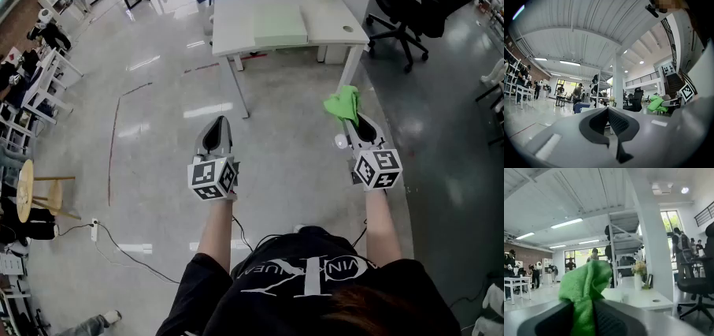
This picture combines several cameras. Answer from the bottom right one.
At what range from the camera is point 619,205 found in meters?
2.930

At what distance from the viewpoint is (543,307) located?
6.4 cm

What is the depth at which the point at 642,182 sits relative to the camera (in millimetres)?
1225

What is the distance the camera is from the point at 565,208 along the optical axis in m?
2.582

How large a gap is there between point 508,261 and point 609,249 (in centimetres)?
347.3

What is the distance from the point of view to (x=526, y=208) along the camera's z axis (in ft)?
6.730

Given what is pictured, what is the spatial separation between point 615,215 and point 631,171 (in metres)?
0.772

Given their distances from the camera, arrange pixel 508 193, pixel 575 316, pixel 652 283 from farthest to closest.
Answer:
pixel 508 193 > pixel 652 283 > pixel 575 316

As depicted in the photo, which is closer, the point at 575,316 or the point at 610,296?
the point at 575,316

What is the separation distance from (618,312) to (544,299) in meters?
3.589

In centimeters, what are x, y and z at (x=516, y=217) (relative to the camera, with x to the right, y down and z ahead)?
(-316.4, -125.0, 224.7)

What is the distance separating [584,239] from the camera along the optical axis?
4845 millimetres

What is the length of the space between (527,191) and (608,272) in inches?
110.54

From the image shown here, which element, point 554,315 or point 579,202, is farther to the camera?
point 579,202

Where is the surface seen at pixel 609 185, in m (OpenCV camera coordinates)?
(0.063, -1.619, 2.093)

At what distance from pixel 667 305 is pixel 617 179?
95.21 inches

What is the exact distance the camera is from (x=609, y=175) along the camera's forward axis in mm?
1771

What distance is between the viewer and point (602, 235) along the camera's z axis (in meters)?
5.090

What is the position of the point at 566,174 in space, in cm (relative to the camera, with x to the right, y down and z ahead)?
(-79.5, -162.4, 150.0)

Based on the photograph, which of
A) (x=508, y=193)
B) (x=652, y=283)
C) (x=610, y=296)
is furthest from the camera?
(x=508, y=193)

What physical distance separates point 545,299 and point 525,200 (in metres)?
3.204

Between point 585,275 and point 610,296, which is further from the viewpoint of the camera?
point 610,296

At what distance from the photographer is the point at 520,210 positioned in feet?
6.525
